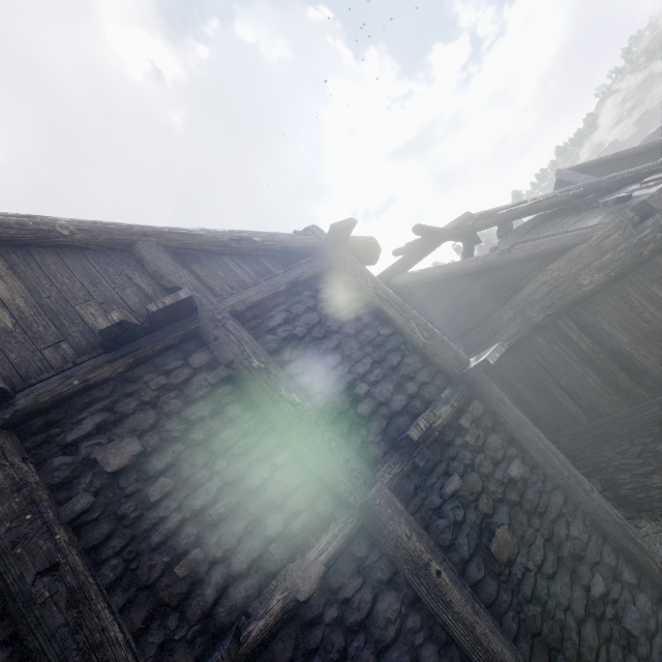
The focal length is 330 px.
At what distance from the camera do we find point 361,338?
482 cm

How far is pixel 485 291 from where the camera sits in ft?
24.9

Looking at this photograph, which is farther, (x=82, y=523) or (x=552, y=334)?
(x=552, y=334)

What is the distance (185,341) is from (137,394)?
783mm

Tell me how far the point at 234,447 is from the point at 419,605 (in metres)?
2.39

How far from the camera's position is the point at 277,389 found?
12.6ft

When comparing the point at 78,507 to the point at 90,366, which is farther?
the point at 90,366

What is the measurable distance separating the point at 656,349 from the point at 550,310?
64.3 inches

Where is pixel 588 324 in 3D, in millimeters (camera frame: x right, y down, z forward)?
(4820, -126, 6207)

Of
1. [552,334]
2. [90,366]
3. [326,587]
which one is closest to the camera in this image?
[326,587]

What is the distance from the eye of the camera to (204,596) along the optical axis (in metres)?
2.82

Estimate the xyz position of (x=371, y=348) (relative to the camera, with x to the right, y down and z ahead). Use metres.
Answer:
(0.59, 0.25, 4.79)

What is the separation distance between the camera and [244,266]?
496 cm

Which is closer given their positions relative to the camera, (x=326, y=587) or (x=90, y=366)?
(x=326, y=587)

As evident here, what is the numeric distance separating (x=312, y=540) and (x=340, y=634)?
764 millimetres

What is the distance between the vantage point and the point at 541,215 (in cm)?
805

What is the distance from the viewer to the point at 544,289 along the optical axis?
6.55 m

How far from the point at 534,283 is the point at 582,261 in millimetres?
918

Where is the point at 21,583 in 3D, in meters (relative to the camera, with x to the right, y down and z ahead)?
(-2.32, 1.89, 2.47)

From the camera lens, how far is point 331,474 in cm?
354

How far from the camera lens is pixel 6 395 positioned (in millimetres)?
2967

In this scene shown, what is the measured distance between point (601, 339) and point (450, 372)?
138 inches

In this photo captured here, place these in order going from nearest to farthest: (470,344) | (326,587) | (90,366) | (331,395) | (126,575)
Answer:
(126,575) < (326,587) < (90,366) < (331,395) < (470,344)
